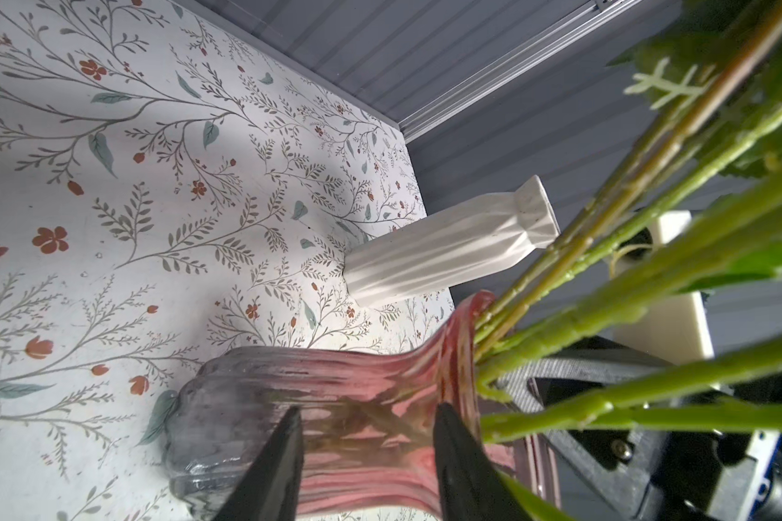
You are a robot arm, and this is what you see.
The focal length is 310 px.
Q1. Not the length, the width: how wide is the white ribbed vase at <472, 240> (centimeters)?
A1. 7.6cm, roughly.

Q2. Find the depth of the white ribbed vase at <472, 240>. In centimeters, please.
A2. About 31.1cm.

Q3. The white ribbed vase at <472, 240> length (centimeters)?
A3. Around 24.1cm long.

